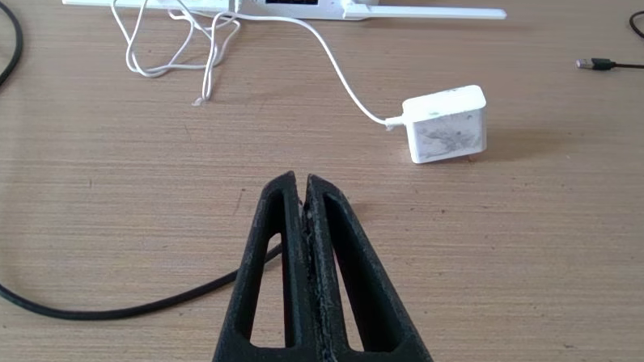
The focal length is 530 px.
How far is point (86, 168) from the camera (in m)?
0.430
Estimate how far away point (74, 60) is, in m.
0.535
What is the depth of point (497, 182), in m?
0.426
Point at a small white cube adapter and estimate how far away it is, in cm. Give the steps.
Location: (443, 115)
Opposite edges: (431, 93), (445, 158)
Span in the image = √((445 − 431)² + (158 − 93)²) = 66 px
Actual span ≈ 5.4 cm
Depth = focal length × actual span / span in the image = 530 × 5.4 / 66 = 43.4 cm
